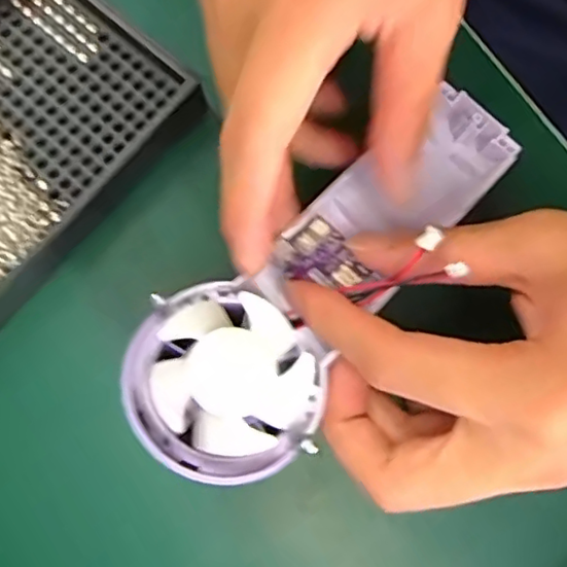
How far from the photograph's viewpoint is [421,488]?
0.195m

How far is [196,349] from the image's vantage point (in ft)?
0.634

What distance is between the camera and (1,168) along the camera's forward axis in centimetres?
23.4

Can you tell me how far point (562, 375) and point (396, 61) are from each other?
0.104m

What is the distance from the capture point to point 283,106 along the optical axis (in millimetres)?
172

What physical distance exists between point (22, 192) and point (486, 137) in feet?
0.587

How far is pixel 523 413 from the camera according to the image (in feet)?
0.549

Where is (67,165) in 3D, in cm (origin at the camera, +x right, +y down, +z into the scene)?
(-8.2, -4.5, 23.8)

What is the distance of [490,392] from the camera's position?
6.70 inches

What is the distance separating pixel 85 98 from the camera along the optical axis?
242mm

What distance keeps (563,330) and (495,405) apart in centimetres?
2.8

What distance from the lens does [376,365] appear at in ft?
0.608

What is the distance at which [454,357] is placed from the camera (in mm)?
177

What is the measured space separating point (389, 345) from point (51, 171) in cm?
14.2

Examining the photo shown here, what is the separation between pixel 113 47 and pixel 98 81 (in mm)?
16

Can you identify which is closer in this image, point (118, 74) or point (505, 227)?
point (505, 227)

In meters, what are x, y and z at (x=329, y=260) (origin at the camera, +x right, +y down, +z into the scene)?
(0.016, -0.008, 0.225)

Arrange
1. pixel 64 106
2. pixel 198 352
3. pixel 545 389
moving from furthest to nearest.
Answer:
pixel 64 106 > pixel 198 352 > pixel 545 389

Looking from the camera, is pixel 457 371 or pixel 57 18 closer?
pixel 457 371

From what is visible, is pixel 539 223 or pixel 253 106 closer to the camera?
pixel 253 106

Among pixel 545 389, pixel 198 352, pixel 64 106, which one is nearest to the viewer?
pixel 545 389

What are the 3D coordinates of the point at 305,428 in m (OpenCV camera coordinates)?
(0.007, 0.046, 0.205)

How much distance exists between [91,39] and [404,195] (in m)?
0.138
